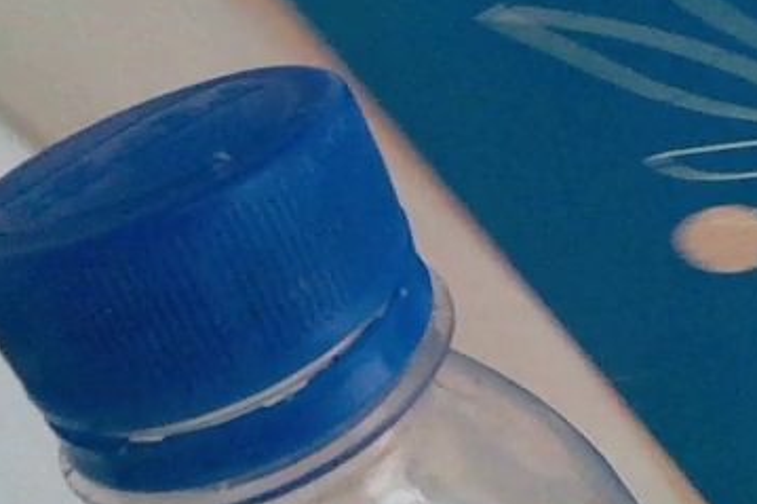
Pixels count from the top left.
The width of the blue cap is 3.6cm.
Measured from the camera, the blue cap is 6.4cm away.
